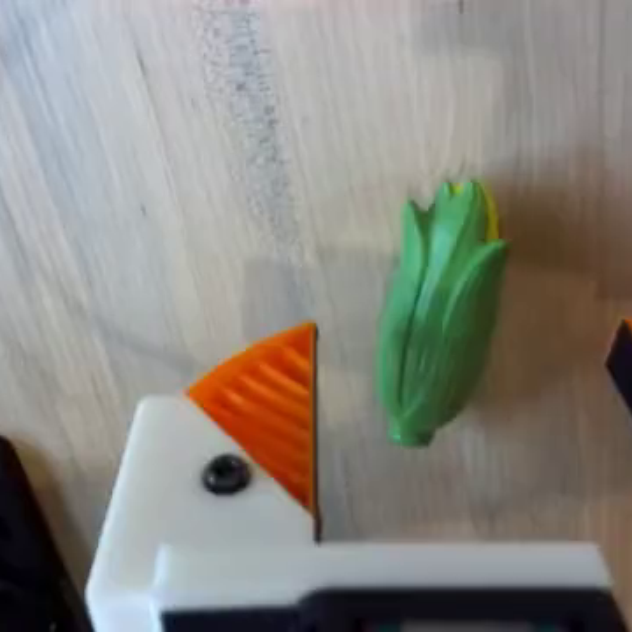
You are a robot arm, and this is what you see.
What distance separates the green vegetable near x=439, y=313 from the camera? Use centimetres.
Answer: 19.8cm
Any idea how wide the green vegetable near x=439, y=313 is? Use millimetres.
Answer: 34mm
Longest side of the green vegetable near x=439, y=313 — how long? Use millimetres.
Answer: 89mm
